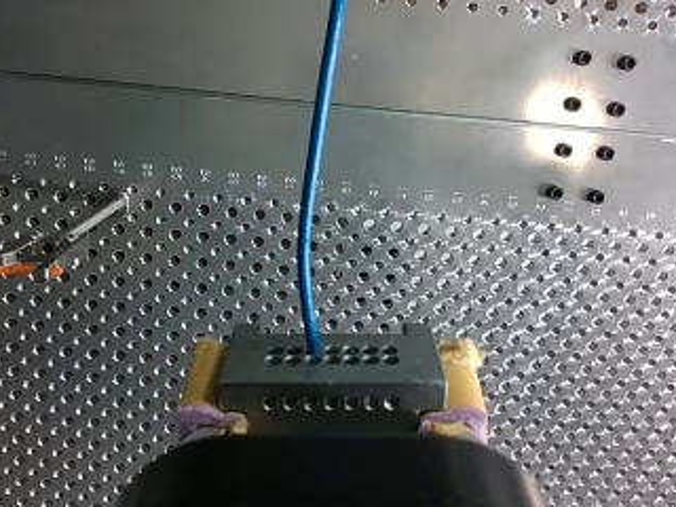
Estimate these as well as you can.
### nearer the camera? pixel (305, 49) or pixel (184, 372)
I'd say pixel (305, 49).

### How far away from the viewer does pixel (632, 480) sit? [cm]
53.0 cm or so.

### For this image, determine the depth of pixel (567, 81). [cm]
Roughly 43.6 cm.

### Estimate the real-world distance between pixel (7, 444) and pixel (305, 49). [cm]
Approximately 38.4 cm.

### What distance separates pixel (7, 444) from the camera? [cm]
Estimated at 50.2 cm.

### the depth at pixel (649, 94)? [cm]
That's 44.0 cm.

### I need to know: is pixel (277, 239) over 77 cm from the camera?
No.

